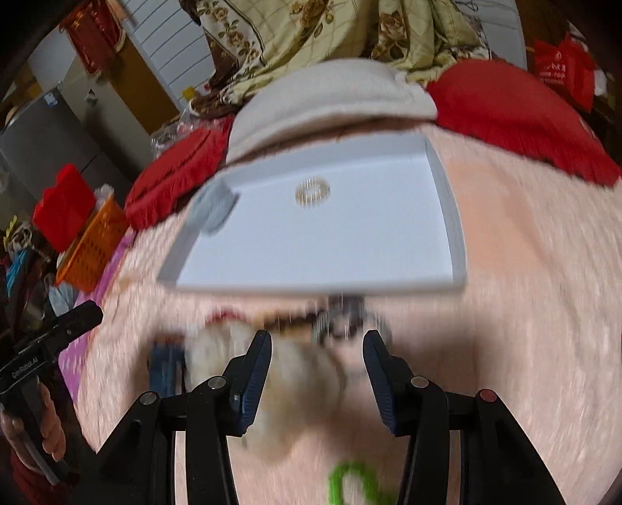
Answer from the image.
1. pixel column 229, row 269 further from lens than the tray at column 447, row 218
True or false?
True
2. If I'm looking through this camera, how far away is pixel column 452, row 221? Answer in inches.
6.9
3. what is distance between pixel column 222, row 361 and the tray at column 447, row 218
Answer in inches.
8.9
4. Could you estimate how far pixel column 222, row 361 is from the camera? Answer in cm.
16.7
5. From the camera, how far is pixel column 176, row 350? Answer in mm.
190
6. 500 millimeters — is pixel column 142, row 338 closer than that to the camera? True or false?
True
